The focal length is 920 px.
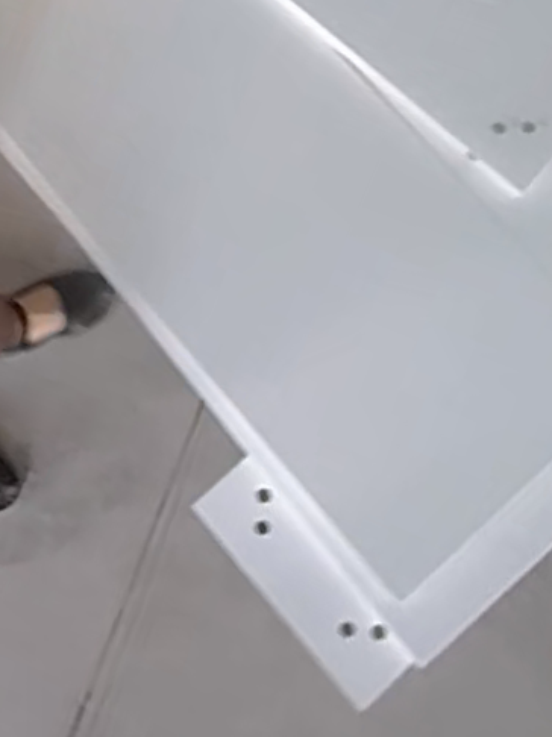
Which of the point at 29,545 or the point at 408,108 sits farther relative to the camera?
the point at 29,545

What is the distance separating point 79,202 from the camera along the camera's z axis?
2.468 feet

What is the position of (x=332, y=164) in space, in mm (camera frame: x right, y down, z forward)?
(49, -176, 782)

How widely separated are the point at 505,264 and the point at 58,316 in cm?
70.5

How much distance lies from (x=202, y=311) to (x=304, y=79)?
0.218 metres

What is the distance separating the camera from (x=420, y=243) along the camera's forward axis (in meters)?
0.789

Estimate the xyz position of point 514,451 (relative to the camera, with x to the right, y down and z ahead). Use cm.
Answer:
(18.7, 5.9, 80.0)

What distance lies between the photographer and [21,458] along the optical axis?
1346mm

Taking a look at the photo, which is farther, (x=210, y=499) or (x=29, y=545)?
(x=29, y=545)

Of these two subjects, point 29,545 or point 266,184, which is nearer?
point 266,184

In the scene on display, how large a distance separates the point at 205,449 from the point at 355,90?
27.45 inches

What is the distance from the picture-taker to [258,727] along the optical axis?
54.65 inches

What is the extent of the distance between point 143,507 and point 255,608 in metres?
0.207

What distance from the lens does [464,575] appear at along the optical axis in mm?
797

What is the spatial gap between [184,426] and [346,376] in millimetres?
605

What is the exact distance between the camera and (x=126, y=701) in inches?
54.57

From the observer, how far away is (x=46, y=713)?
1.381 m

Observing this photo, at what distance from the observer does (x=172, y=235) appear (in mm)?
767

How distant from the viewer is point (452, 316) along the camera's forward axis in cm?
79.2

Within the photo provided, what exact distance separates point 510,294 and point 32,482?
810mm

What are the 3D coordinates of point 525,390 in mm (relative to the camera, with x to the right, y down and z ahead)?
(199, 11, 803)
